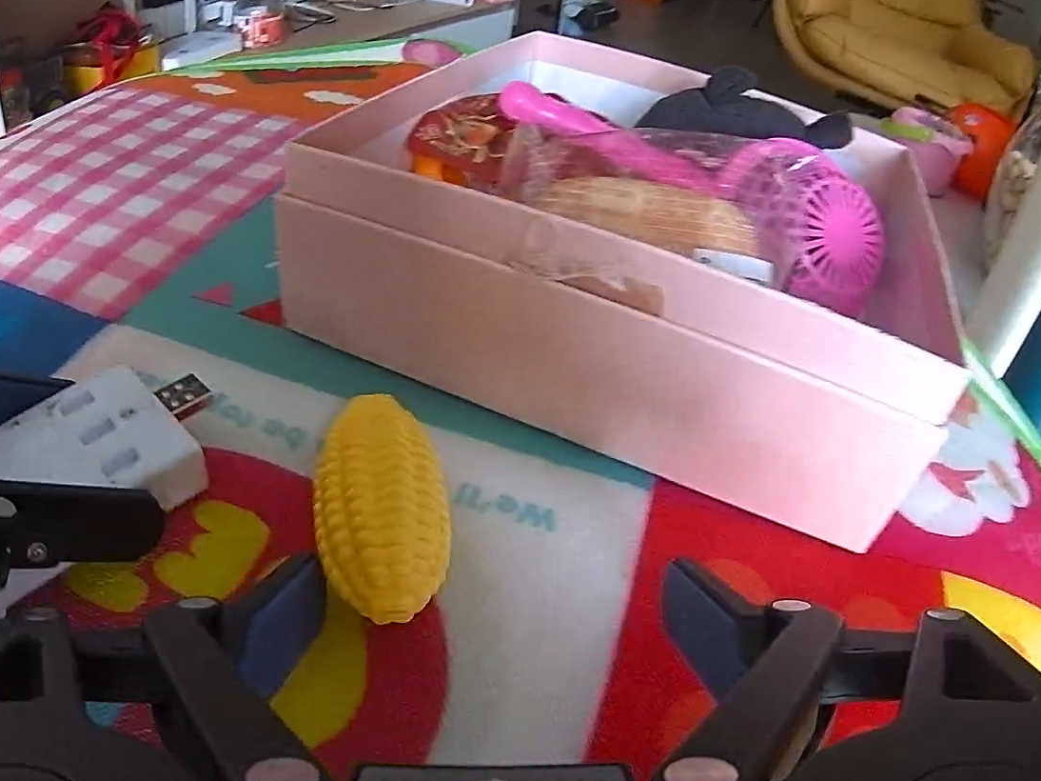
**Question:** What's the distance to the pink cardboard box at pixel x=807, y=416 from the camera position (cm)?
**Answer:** 16.7 centimetres

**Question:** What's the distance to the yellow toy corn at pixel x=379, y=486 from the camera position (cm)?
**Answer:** 14.1 centimetres

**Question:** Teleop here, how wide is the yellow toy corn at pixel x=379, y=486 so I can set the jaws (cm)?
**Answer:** 2.7 centimetres

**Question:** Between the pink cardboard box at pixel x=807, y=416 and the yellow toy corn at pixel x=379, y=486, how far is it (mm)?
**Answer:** 106 millimetres

